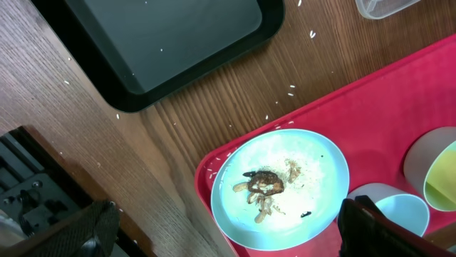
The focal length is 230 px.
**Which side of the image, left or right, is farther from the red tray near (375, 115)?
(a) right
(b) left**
(b) left

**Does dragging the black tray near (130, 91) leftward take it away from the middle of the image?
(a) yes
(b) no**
(a) yes

